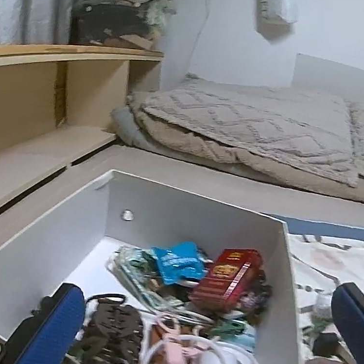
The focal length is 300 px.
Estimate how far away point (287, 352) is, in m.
0.226
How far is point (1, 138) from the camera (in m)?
0.698
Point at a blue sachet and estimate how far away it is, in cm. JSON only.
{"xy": [180, 255], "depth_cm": 39.0}
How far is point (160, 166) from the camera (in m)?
0.826
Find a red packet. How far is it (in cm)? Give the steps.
Position in the image: (231, 279)
Endpoints: (202, 311), (252, 248)
Size in pixels = √((252 − 202)² + (311 − 248)²) = 80 px
True size ≈ 9.8 cm
Depth = focal length × true size ÷ size in pixels = 300 × 9.8 ÷ 80 = 36.8 cm
